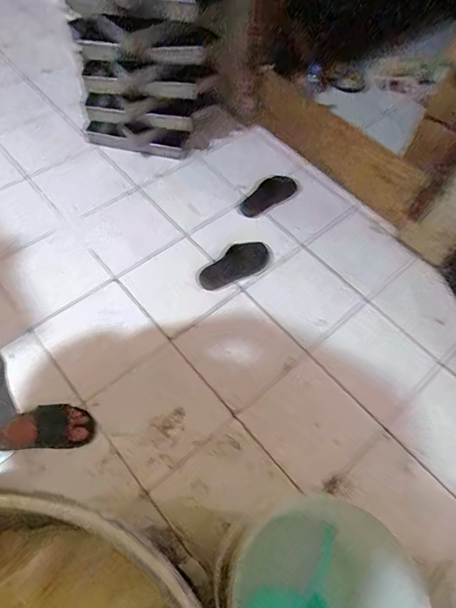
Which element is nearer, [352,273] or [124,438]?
[124,438]

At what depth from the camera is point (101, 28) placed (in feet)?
4.497

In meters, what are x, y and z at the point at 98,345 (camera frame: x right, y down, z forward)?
(-0.401, 0.128, 1.246)

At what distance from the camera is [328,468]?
1.041 metres

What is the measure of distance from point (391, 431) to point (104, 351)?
865 millimetres

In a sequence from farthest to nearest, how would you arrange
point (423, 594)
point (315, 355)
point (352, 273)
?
point (352, 273) > point (315, 355) > point (423, 594)

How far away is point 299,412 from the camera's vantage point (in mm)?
1134

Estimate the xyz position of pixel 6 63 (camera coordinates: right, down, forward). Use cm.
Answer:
(-104.6, -113.6, 189.6)

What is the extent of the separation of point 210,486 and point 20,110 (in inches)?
70.46

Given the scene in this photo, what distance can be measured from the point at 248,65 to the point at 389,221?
0.848m

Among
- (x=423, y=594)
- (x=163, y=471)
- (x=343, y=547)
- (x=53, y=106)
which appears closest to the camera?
(x=423, y=594)

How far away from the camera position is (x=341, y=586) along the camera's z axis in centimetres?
84.3

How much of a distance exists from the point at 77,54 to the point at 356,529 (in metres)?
2.128

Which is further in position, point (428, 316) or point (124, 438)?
point (428, 316)

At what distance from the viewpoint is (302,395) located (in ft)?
3.792

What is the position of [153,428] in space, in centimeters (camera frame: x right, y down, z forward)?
(-20.1, 33.7, 109.0)

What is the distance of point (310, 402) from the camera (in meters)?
1.144

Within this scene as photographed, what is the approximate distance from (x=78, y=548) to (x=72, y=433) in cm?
54.7

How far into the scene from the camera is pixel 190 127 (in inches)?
65.13

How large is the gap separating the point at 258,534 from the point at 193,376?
1.424 feet

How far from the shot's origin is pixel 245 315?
1.324 m

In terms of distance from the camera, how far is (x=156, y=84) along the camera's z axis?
5.423 feet

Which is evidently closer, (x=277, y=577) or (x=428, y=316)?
(x=277, y=577)
